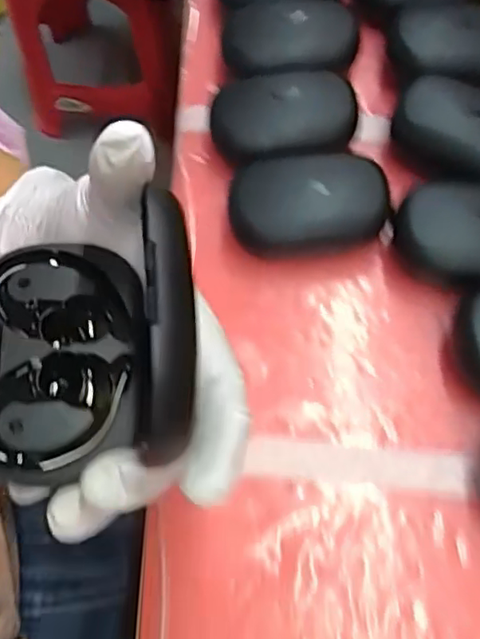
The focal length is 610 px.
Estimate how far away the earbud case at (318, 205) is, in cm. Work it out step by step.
Edge pixels: (227, 212), (389, 193)
Actual span ≈ 9.0 cm
Span in pixels = √((389 − 227)² + (212 − 193)²) = 163 px
Depth = focal length × actual span ÷ span in pixels = 610 × 9.0 ÷ 163 = 33.7 cm
